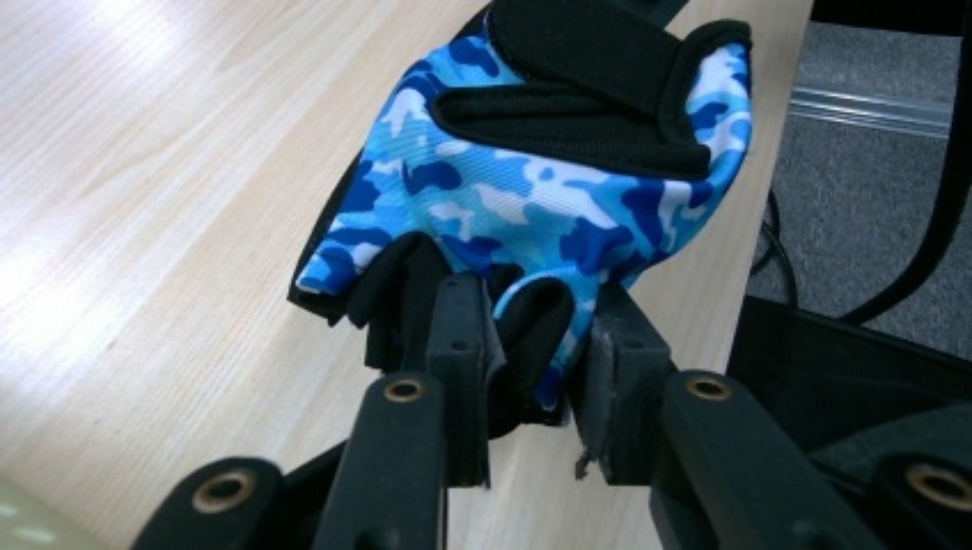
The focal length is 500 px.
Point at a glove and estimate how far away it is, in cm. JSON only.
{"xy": [558, 143], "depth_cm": 8.6}
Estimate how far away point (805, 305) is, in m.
0.730
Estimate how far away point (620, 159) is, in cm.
8.3
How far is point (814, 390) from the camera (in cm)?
23.6
